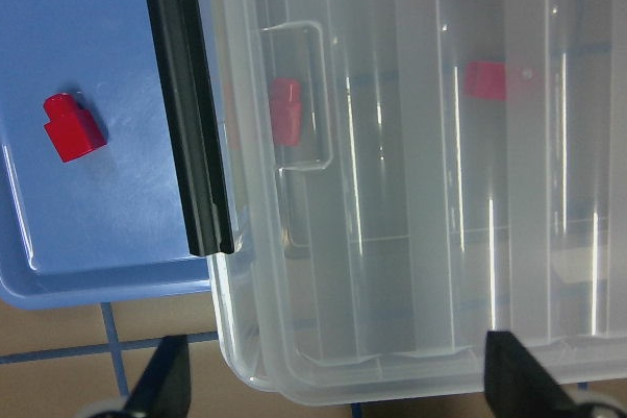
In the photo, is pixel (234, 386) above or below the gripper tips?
Pixel (234, 386) appears below the gripper tips in the photo.

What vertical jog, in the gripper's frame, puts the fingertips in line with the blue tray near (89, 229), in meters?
The gripper should go 0.035 m down.

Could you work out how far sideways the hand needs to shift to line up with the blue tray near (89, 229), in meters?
From here, 0.214 m to the left.

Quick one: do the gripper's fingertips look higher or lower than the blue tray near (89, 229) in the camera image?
The gripper's fingertips are lower in the camera image.

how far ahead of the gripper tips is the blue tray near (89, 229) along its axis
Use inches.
About 11.8 in.

